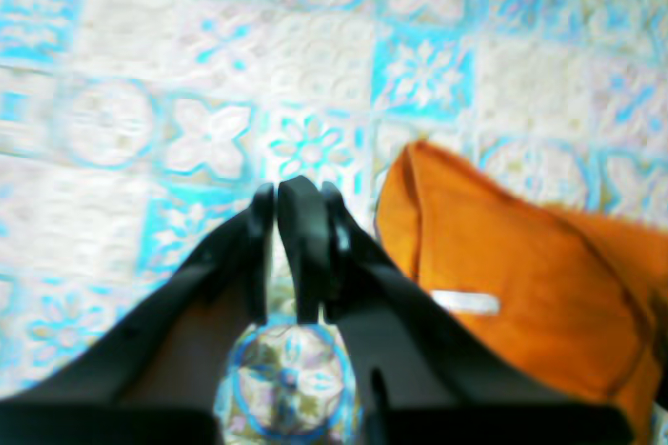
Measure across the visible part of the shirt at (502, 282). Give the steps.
Actual size: about 20.9 cm
Opposite edges: (380, 236), (657, 341)
Apparent size = sqrt((657 - 380)^2 + (341 - 236)^2) = 296 px
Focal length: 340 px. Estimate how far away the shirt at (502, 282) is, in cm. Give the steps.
Depth = focal length * actual size / apparent size = 340 * 20.9 / 296 = 24.0 cm
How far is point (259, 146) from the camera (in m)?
0.267
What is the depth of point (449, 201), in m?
0.254
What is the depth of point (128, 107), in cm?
27.7
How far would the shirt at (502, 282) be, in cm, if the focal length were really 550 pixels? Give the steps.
Depth = focal length * actual size / apparent size = 550 * 20.9 / 296 = 38.8 cm
